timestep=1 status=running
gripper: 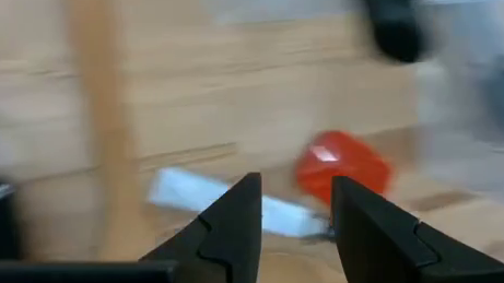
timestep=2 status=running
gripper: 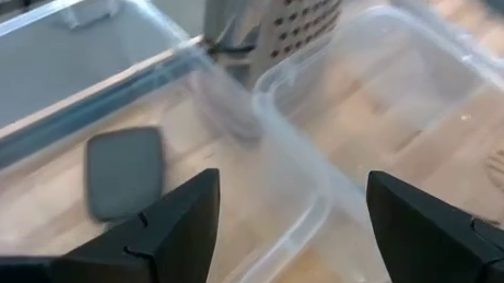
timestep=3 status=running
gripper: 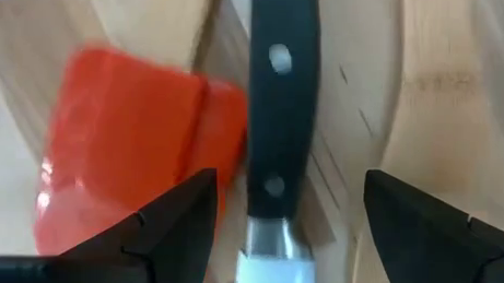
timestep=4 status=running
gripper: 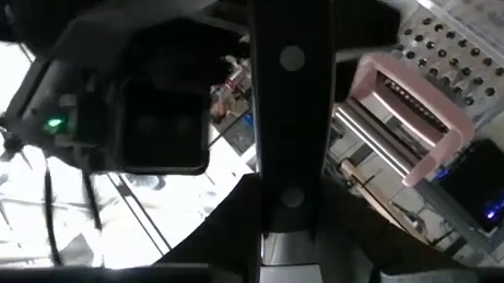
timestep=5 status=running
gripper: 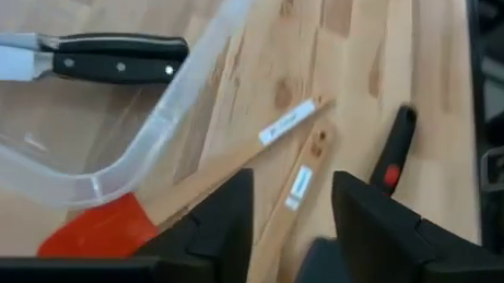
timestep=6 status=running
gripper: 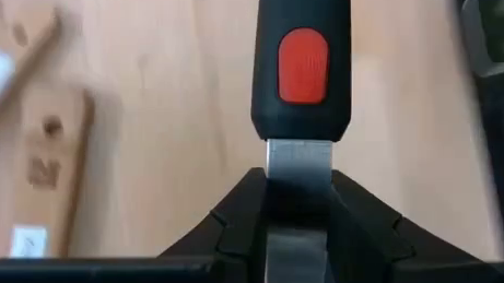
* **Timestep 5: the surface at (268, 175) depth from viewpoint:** 0.330m
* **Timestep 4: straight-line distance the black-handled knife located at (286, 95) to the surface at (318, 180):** 0.024m
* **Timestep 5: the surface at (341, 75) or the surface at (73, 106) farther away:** the surface at (341, 75)
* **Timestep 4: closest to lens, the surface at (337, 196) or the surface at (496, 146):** the surface at (337, 196)
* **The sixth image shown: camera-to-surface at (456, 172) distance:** 0.181m
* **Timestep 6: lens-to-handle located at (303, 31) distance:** 0.085m
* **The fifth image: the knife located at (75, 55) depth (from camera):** 0.267m
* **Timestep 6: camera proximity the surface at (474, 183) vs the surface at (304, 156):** the surface at (304, 156)
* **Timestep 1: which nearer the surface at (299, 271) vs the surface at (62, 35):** the surface at (62, 35)
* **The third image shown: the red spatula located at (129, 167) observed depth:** 0.112m
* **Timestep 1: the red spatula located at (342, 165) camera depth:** 0.319m
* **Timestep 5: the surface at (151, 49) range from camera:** 0.283m
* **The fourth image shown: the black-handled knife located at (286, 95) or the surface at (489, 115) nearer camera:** the black-handled knife located at (286, 95)
